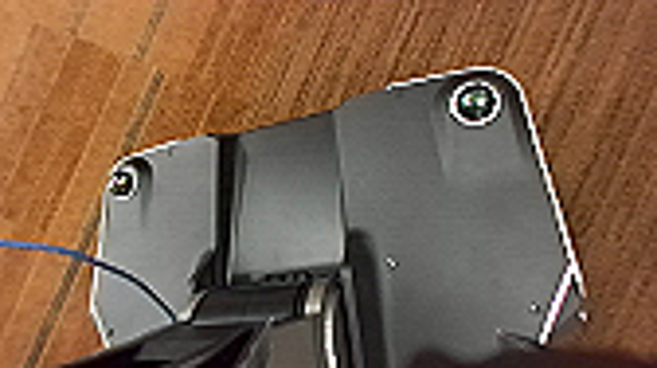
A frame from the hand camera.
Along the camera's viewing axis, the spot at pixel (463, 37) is 70 cm out.
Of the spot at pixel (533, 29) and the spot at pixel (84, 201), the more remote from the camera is the spot at pixel (84, 201).
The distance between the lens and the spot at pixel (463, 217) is 40 cm.
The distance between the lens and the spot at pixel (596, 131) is 61 cm.
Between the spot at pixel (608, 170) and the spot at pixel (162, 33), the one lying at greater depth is the spot at pixel (162, 33).
